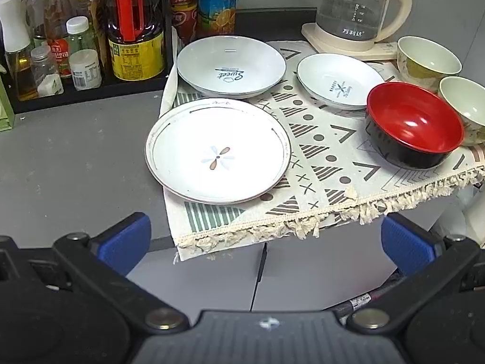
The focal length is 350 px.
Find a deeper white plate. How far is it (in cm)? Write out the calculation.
Location: (231, 67)
Edges: (177, 67), (286, 67)
Apparent size = 286 - 177 = 109 px
True size ~ 19.5 cm
Depth = focal length * true size / apparent size = 350 * 19.5 / 109 = 62.6 cm
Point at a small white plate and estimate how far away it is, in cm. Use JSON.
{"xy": [340, 80], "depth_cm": 67.1}
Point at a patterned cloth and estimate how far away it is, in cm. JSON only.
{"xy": [319, 166], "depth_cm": 50.7}
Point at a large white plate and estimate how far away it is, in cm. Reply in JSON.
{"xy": [218, 150], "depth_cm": 49.8}
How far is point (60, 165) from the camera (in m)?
0.45
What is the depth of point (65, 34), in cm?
51.6
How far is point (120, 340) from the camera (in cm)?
5.0
